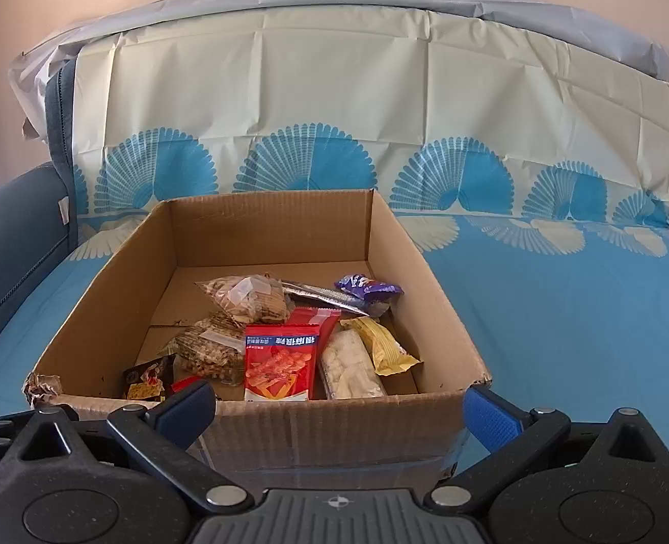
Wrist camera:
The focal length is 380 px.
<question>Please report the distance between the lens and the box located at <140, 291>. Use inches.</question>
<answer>14.8in.</answer>
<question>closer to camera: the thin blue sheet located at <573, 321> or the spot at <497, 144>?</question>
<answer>The thin blue sheet located at <573, 321>.</answer>
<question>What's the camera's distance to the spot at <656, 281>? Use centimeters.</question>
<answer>53.0cm.</answer>
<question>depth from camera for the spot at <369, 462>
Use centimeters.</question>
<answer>19.9cm.</answer>
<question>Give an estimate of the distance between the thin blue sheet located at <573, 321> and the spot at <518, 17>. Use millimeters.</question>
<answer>680mm.</answer>
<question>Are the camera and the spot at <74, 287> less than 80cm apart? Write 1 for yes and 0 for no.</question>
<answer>1</answer>
